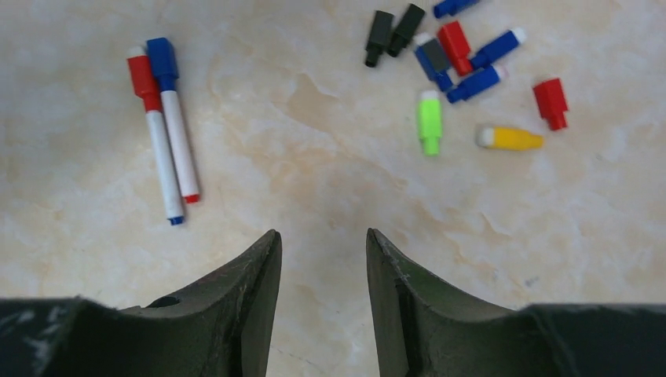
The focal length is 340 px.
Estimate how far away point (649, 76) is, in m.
0.235
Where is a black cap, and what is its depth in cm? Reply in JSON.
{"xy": [412, 17], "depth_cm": 21.7}
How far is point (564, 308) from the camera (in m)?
0.034
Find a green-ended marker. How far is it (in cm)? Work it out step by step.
Position in the image: (429, 106)
Edge pixels: (430, 90), (430, 155)
Span in pixels = 155 − 90 = 65 px
Real span ≈ 4.1 cm
Depth = focal length × real span / span in pixels = 340 × 4.1 / 65 = 21.4 cm
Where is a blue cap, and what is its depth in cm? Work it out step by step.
Position in the image: (160, 47)
Edge pixels: (158, 38), (168, 89)
Span in pixels = √((168 − 158)² + (89 − 38)²) = 52 px
Real span ≈ 3.2 cm
Depth = focal length × real span / span in pixels = 340 × 3.2 / 52 = 20.9 cm
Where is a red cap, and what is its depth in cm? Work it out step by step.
Position in the image: (451, 37)
Edge pixels: (446, 25), (469, 72)
Span in pixels = √((469 − 446)² + (72 − 25)²) = 52 px
Real span ≈ 3.4 cm
Depth = focal length × real span / span in pixels = 340 × 3.4 / 52 = 22.2 cm
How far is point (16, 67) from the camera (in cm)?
21.4
